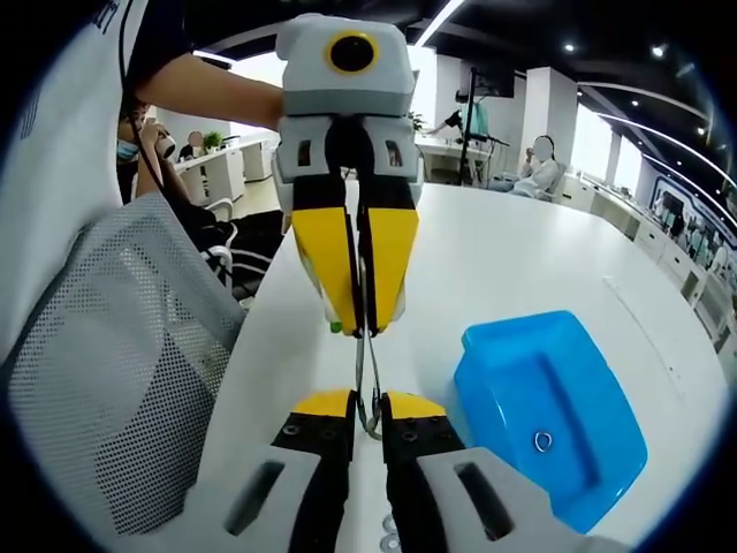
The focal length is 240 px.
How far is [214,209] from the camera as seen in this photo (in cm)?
92.0

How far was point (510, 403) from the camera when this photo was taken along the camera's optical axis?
0.153 m

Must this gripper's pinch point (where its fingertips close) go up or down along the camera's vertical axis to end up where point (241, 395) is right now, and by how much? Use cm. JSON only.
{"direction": "down", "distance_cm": 2.8}

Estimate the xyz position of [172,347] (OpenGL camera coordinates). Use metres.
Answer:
(-0.174, -0.057, -0.156)

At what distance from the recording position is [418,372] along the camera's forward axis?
0.184m

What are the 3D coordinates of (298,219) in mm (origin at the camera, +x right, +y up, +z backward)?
(-27, 24, -88)

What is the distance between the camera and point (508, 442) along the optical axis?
3.67 inches

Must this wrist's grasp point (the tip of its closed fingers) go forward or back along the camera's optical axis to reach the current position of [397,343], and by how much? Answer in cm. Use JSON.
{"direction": "forward", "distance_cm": 8.3}

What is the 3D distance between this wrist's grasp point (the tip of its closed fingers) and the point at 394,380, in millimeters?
57

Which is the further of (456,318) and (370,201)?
(456,318)

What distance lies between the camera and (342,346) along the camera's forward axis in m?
0.205

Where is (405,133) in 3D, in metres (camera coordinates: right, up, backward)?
(0.021, 0.087, -0.123)

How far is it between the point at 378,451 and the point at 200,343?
182 mm

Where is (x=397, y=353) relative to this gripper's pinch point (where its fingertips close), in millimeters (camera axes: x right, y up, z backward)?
(19, 1, -75)

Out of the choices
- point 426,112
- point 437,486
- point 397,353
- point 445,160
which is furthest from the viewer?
point 426,112

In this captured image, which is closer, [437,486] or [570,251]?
[437,486]

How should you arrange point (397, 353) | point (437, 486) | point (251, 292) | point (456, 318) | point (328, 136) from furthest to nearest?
point (251, 292) > point (456, 318) > point (397, 353) > point (328, 136) > point (437, 486)

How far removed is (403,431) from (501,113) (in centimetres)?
453.3

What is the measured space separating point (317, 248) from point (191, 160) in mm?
3433

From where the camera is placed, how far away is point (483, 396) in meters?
0.127

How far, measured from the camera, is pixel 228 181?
8.442 ft

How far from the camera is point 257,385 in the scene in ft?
0.549

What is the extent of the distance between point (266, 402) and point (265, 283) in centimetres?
15.0

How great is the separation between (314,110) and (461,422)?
0.231 m

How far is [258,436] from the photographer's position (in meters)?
0.133

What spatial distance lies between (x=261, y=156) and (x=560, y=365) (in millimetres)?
4185

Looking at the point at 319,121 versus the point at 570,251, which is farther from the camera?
the point at 570,251
